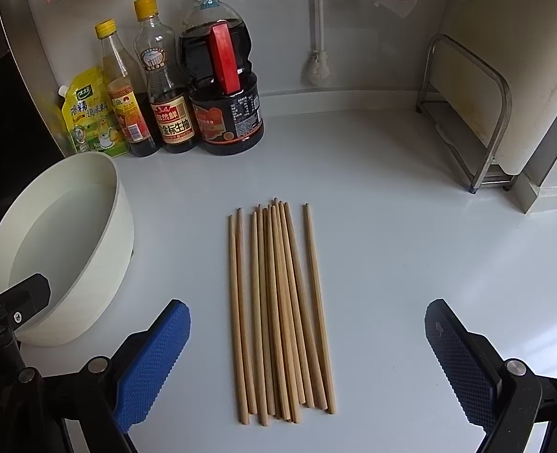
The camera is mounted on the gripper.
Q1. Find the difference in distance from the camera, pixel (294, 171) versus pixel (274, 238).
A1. That's about 7.3 cm.

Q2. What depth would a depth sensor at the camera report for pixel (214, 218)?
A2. Looks like 36.0 cm.

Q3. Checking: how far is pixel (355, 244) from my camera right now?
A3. Its depth is about 31.5 cm.

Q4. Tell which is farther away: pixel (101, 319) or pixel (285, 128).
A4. Pixel (285, 128) is further away.

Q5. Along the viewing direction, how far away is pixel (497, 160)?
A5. Looks like 27.8 cm.

